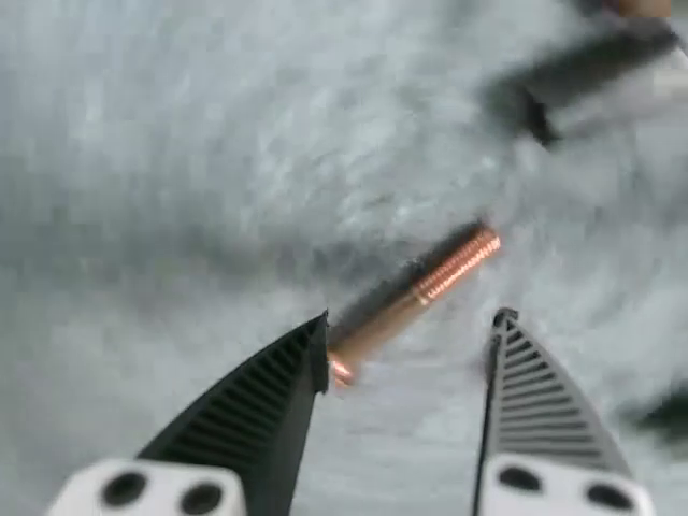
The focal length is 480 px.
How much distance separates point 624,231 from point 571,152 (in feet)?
0.104

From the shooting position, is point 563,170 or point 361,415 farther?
point 361,415

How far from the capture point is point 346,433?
0.611 feet

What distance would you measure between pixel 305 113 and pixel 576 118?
7.1 cm

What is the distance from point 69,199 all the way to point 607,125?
15.7cm

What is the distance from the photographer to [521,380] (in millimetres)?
96

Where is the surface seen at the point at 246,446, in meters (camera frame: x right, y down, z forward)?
(-0.018, 0.034, 0.087)

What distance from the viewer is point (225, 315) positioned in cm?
16.6

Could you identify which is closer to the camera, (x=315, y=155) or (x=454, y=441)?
(x=315, y=155)

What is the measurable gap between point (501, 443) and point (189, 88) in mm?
118

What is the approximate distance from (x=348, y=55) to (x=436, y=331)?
9.2cm

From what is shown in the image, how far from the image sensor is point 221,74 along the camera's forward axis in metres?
0.133

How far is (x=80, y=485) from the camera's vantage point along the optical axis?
72 millimetres

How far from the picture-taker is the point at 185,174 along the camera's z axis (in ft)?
0.477

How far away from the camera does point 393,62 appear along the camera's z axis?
130 mm

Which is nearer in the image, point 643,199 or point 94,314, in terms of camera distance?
point 643,199

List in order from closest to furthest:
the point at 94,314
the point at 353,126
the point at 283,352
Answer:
the point at 283,352
the point at 353,126
the point at 94,314

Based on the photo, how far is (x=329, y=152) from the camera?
0.140 meters

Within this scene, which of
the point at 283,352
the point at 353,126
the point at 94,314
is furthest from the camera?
the point at 94,314

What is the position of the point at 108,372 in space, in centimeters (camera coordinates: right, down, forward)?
(-8.7, 4.2, 17.9)

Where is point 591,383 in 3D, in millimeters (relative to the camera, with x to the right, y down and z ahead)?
(88, 44, 172)

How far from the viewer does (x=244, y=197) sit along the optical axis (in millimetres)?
147

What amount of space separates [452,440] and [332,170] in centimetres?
11.4
